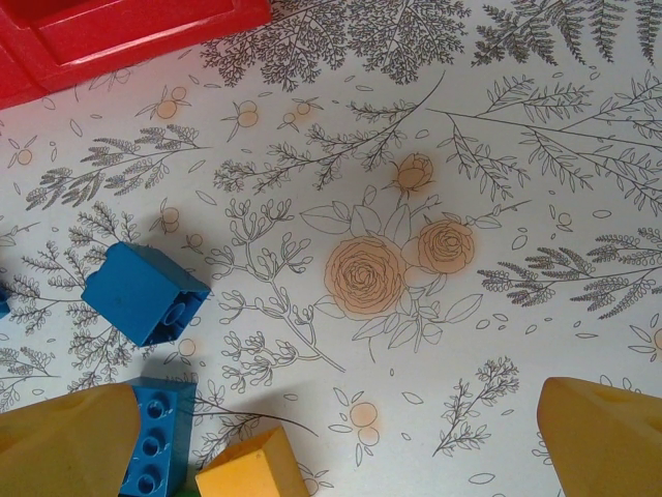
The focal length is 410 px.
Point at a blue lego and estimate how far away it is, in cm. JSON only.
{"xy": [148, 295], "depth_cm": 17.7}
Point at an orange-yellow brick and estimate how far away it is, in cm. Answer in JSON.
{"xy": [256, 468], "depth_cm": 16.3}
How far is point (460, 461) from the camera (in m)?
0.18
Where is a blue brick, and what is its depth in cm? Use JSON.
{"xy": [3, 295], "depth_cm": 21.8}
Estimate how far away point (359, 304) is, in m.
0.20
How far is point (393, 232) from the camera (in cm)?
19.8
